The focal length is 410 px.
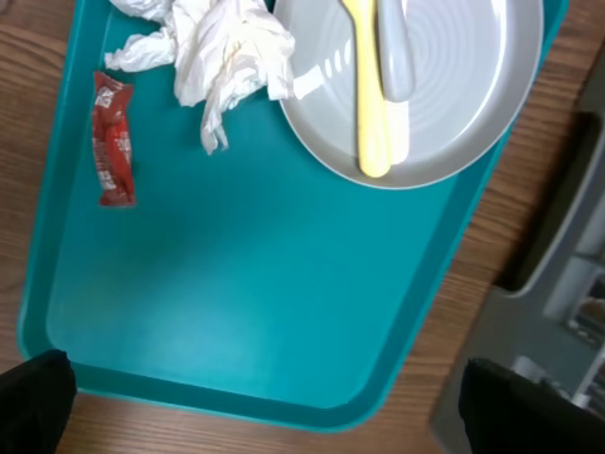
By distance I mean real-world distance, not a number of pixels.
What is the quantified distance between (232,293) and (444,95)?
8.50 inches

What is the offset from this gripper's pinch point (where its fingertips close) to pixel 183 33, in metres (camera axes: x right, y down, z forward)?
(-0.058, -0.142, 0.128)

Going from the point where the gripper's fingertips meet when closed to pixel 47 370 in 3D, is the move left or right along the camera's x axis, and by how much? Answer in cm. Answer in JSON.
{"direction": "left", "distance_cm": 4.4}

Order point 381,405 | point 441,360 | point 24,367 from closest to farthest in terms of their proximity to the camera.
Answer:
point 24,367 → point 381,405 → point 441,360

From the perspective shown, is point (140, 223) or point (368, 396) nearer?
point (140, 223)

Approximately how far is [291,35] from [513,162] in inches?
8.00

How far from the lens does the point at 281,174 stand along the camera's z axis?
11.81 inches

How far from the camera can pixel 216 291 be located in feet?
1.04

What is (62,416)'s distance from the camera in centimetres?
8.7

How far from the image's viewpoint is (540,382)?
1.024 ft

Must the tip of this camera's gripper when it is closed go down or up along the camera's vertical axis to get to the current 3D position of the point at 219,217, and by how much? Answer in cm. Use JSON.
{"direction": "up", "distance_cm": 4.1}

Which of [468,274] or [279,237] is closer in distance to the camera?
[279,237]

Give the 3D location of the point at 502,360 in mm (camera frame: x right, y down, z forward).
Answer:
(161, 108, 343)

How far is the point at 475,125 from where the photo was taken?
12.32 inches

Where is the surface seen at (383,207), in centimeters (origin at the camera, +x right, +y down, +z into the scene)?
(6.2, -1.5, 32.5)

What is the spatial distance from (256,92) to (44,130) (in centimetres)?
14.5

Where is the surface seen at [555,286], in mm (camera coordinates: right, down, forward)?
(185, 44, 315)

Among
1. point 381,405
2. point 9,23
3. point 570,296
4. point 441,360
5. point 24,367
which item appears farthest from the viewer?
point 441,360

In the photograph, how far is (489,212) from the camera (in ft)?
1.15

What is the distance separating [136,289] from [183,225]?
6.3 centimetres

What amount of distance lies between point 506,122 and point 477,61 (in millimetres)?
49

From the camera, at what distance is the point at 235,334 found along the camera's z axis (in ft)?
1.09

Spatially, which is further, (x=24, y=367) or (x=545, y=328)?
(x=545, y=328)

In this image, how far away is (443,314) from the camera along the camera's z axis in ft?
1.22

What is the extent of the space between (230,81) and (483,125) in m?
0.19

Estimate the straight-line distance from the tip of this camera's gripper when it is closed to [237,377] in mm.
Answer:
271

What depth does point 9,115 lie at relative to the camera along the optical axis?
252 mm
